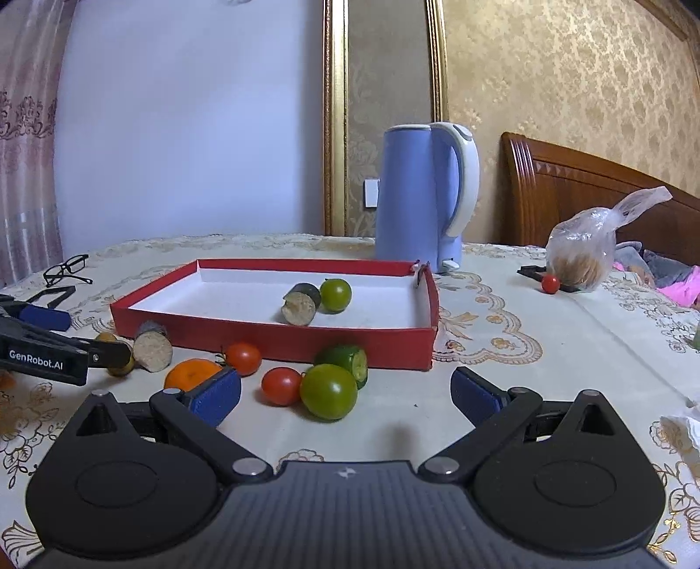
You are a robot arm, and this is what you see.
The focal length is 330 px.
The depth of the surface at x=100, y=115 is 90.6 centimetres.
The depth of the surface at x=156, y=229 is 108.3 centimetres.
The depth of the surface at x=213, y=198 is 106.9 centimetres.
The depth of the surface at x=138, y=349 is 22.0 centimetres.
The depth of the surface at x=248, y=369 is 22.9 centimetres.
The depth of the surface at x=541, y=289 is 41.5 centimetres.
